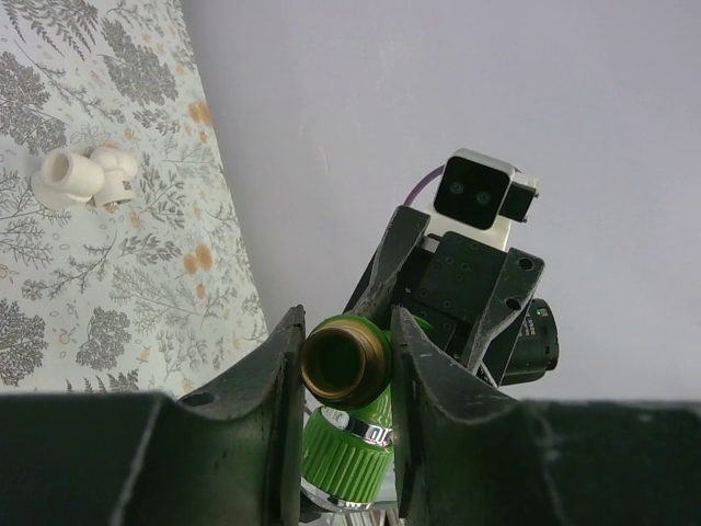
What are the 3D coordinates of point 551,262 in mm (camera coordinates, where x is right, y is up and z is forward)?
(335, 3, 737)

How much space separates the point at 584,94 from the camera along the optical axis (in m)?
0.69

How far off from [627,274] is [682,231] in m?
0.11

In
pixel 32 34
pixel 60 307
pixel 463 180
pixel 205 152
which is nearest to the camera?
pixel 463 180

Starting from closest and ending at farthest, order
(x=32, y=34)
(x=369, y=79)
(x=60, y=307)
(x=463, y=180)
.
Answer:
1. (x=463, y=180)
2. (x=60, y=307)
3. (x=32, y=34)
4. (x=369, y=79)

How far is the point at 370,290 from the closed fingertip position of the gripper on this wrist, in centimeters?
5.3

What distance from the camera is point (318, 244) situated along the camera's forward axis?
0.79 metres

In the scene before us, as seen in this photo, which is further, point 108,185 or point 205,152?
point 205,152

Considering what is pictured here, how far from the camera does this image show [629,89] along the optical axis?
67.6cm

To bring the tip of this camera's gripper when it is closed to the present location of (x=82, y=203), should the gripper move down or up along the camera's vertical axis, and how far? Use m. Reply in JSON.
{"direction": "up", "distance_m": 0.079}

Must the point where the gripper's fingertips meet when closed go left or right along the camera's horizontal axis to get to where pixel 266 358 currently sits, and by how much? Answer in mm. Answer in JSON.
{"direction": "left", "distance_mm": 19}

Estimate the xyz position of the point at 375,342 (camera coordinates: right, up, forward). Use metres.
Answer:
(0.005, -0.020, 0.112)

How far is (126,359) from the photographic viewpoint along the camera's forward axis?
425 millimetres

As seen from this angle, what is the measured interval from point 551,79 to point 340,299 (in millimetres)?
517

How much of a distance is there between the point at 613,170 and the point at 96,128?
0.74 meters

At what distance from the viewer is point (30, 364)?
0.33 meters

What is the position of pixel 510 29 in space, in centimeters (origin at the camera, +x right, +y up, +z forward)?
(25.0, 38.2, 69.1)

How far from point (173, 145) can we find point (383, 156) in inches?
13.45

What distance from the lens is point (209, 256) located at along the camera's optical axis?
2.053 feet

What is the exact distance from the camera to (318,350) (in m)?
0.11

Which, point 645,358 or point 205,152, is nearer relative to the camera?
point 205,152

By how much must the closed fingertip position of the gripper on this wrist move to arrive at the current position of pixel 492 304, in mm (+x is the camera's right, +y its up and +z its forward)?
(70, 0, 65)

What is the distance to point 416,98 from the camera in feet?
2.39

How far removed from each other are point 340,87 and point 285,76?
10.1cm

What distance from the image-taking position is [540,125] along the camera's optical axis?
0.71 meters

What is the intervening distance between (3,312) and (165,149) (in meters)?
0.32
